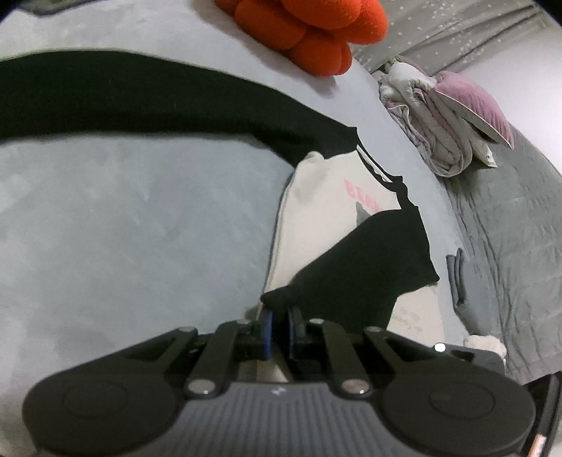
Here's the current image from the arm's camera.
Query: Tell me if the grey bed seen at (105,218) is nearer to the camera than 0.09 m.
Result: nope
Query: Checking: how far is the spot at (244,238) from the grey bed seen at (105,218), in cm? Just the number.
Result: 9.4
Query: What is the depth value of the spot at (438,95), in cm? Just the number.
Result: 77.2
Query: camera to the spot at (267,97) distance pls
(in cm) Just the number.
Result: 27.1
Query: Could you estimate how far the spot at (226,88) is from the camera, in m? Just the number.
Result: 0.228
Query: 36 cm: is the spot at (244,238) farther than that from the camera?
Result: nope
